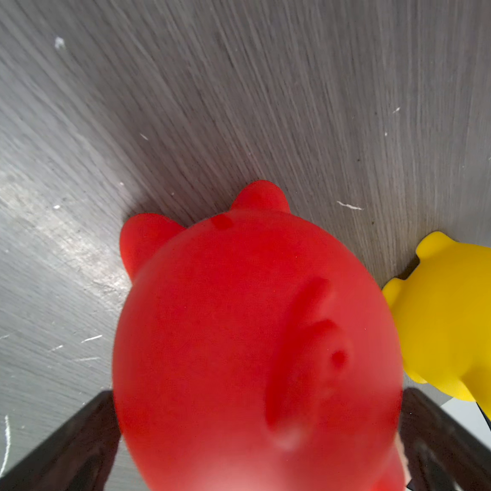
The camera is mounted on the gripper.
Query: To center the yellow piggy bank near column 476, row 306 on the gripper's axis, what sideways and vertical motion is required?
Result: Right by 14.9 cm, then down by 3.2 cm.
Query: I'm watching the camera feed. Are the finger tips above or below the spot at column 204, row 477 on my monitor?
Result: Above.
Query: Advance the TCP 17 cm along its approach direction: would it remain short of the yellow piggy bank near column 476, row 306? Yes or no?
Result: No.
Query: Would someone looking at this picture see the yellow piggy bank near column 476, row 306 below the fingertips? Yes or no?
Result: No.
